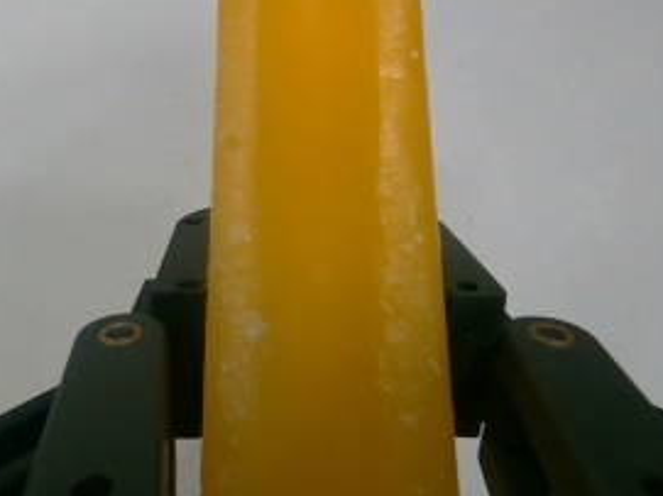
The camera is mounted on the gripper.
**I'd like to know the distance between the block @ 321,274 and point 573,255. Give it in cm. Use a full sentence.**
A string stretched from the block @ 321,274 to point 573,255 would measure 17.0 centimetres.

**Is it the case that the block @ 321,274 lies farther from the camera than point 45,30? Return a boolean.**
false

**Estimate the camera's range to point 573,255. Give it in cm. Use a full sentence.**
Point 573,255 lies at roughly 21.5 centimetres from the camera.

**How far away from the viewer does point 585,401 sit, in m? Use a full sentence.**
Point 585,401 appears at a camera distance of 0.066 metres.

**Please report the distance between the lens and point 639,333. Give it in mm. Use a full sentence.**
Point 639,333 lies at roughly 210 millimetres from the camera.

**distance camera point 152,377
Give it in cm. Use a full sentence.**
Point 152,377 lies at roughly 6.6 centimetres from the camera.

